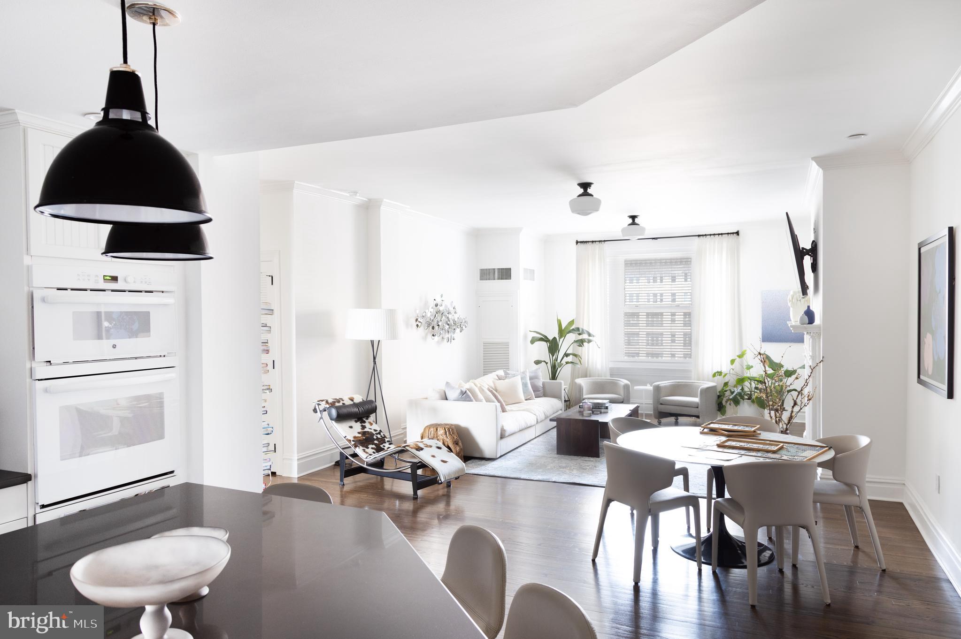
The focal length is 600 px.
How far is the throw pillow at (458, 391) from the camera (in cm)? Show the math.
Edges: (445, 397), (473, 398)
True span ≈ 30.3 cm
Span in pixels = √((473 − 445)² + (398 − 397)²) = 28 px
Distance from the camera = focal length × true span / span in pixels = 600 × 30.3 / 28 = 649.3 cm
